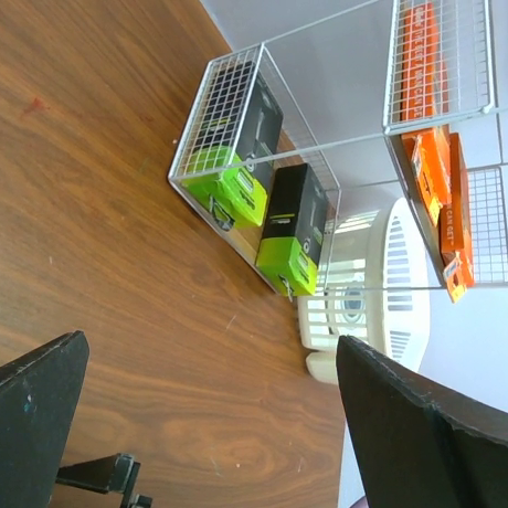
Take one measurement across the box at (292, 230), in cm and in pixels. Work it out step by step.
Physical span ≈ 20.1 cm
Endpoints: (283, 293), (303, 164)
Apparent span = √((303 - 283)² + (293 - 164)²) = 131 px
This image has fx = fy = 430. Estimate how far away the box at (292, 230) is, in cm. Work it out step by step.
Depth = focal length × physical span / apparent span = 430 × 20.1 / 131 = 66.0 cm
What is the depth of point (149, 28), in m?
0.471
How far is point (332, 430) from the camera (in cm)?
89.2
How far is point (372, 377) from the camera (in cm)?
10.8
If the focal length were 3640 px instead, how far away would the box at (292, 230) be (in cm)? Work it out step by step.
Depth = focal length × physical span / apparent span = 3640 × 20.1 / 131 = 558.5 cm
